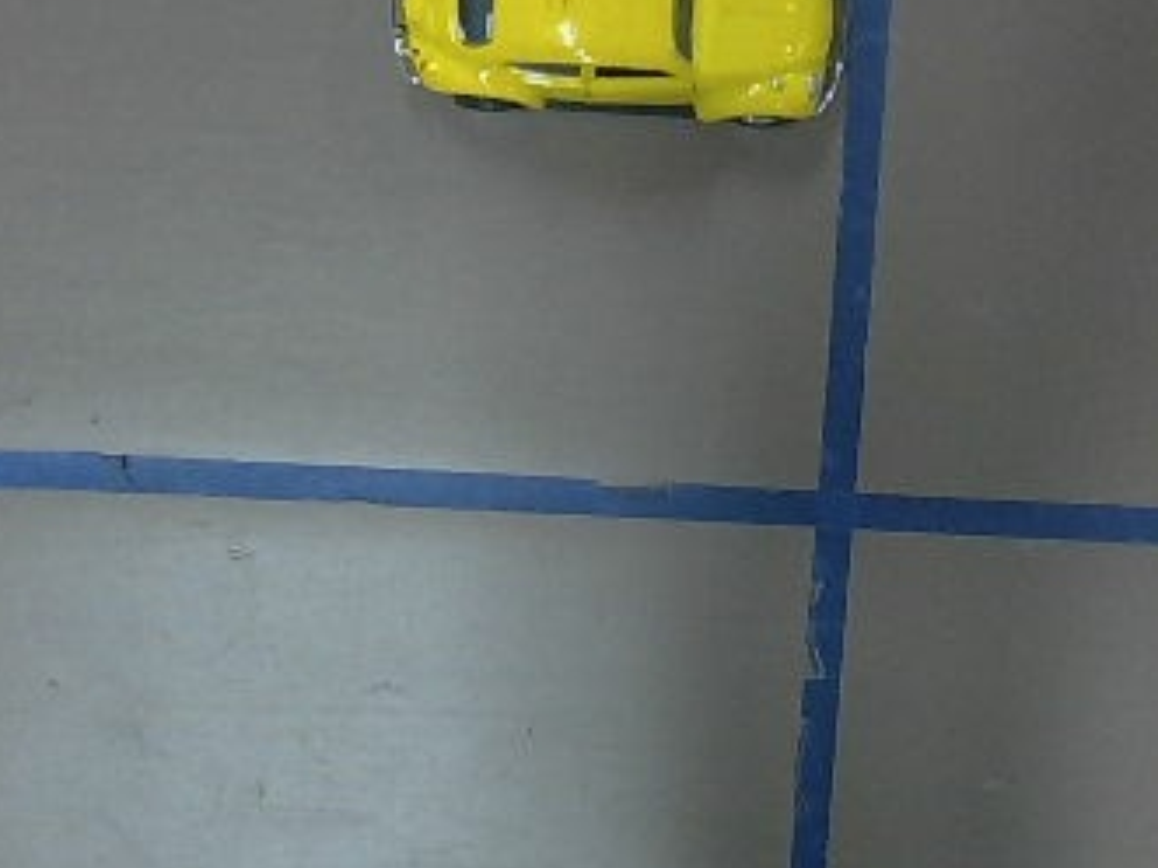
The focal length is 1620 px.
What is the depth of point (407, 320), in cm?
43.3
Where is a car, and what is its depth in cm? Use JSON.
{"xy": [526, 8], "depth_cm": 38.9}
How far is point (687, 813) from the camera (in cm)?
45.1
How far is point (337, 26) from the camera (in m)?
0.422
